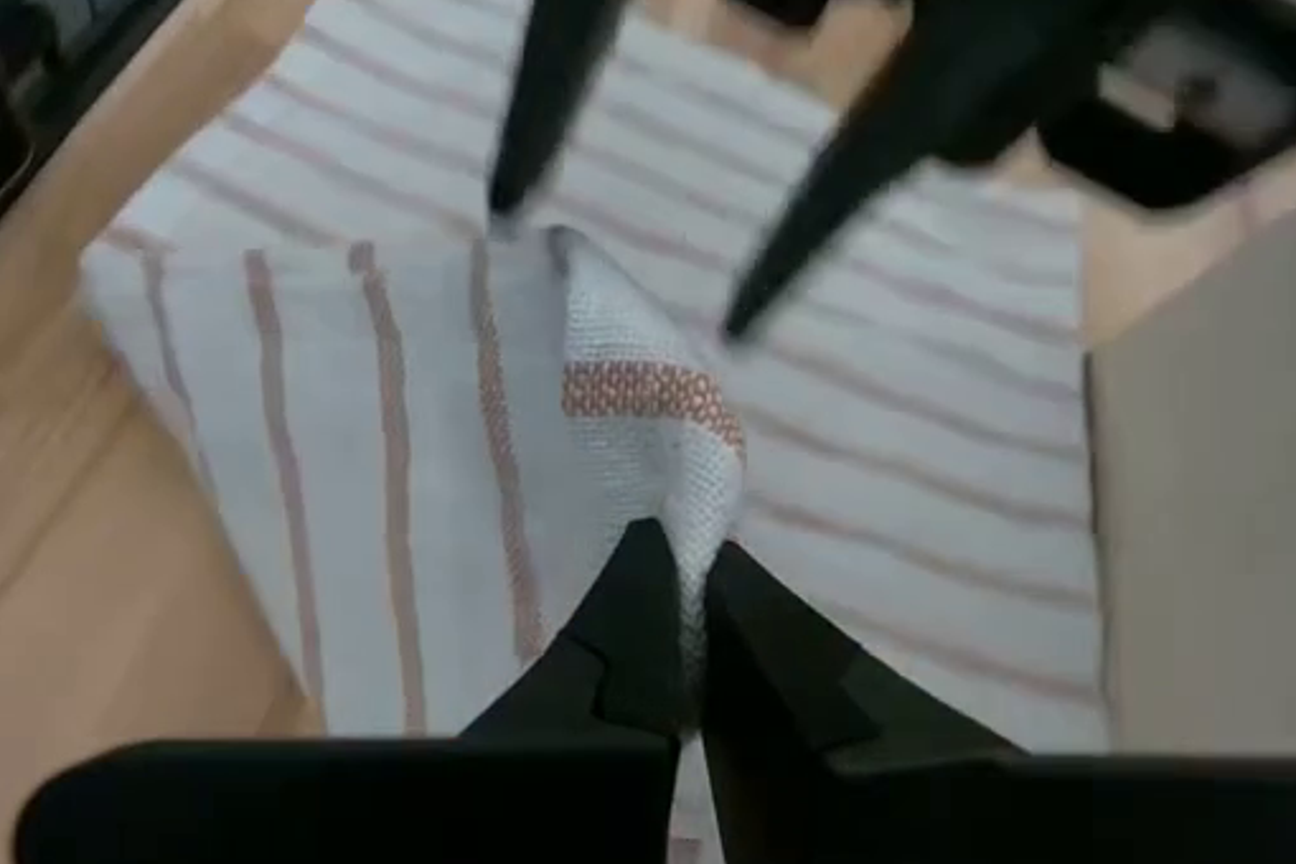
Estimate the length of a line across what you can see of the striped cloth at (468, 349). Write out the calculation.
Actual size ≈ 37.5 cm
Opposite edges: (113, 342), (1079, 363)
Apparent size = √((1079 - 113)² + (363 - 342)²) = 966 px
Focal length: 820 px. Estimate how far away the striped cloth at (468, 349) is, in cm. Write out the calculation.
Depth = focal length × actual size / apparent size = 820 × 37.5 / 966 = 31.8 cm
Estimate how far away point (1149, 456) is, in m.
0.324
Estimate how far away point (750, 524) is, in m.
0.275
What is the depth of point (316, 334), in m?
0.257
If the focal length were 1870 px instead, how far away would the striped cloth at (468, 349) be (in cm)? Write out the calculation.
Depth = focal length × actual size / apparent size = 1870 × 37.5 / 966 = 72.6 cm
